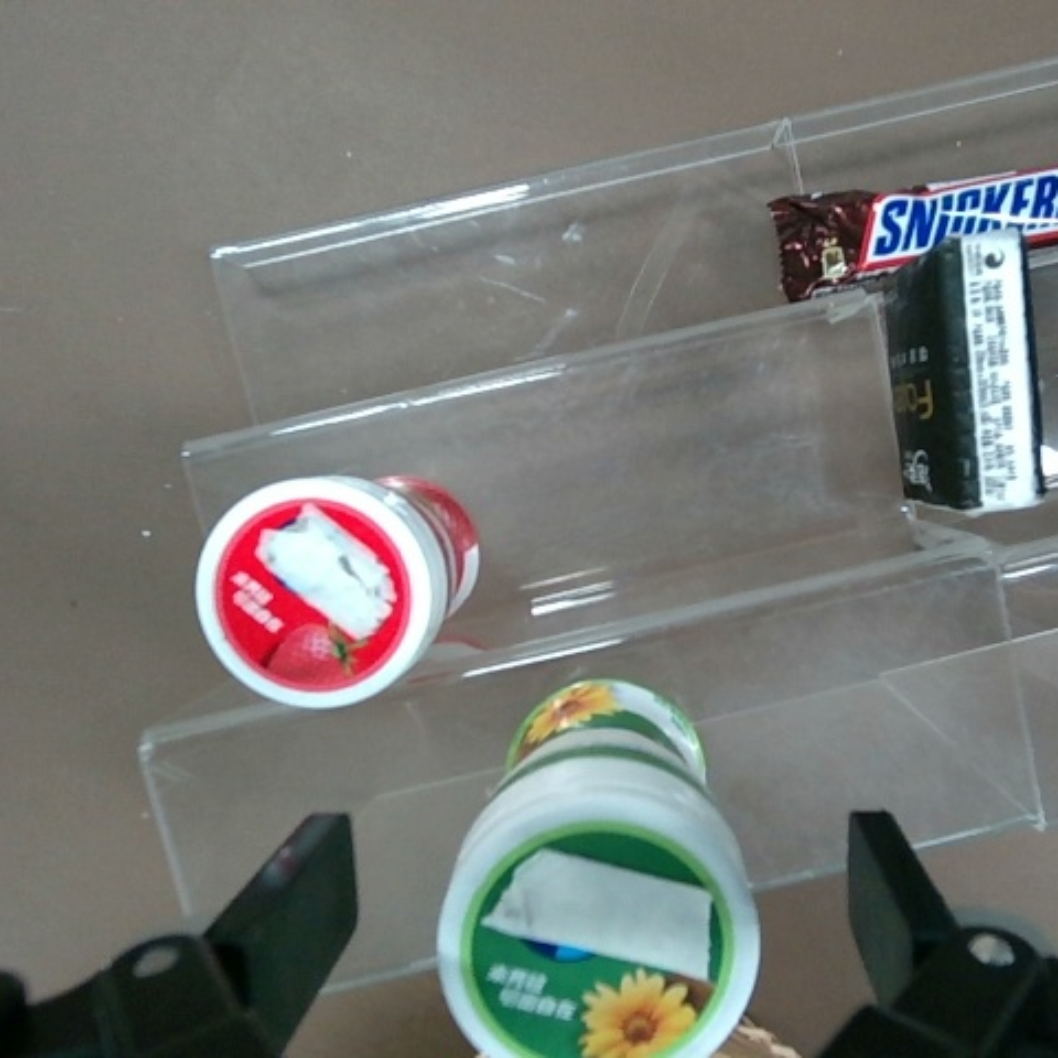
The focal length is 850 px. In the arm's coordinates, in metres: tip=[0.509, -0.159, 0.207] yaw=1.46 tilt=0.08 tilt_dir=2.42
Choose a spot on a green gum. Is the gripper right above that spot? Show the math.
Green gum: pixel (600, 926)
Spot straight below the gripper: (605, 821)
Error right in the picture ~ -0.001 m
Error up in the picture ~ -0.011 m
Picture right, in the arm's axes = (cos(yaw), sin(yaw)) = (cos(1.46), sin(1.46)) = (0.111, 0.994)
Picture up, in the arm's axes = (-sin(yaw), cos(yaw)) = (-0.994, 0.111)
Move = error right * picture right + error up * picture up = -0.001 * (0.111, 0.994) + (-0.011) * (-0.994, 0.111) = (0.011, -0.002) m
Goal = tip + move = (0.509, -0.159) + (0.011, -0.002) = (0.520, -0.161) m
Distance to move = sqrt(0.011**2 + (-0.002)**2) = 0.011 m
Lined up (within 0.02 m)? 0.011 < 0.02, so yes
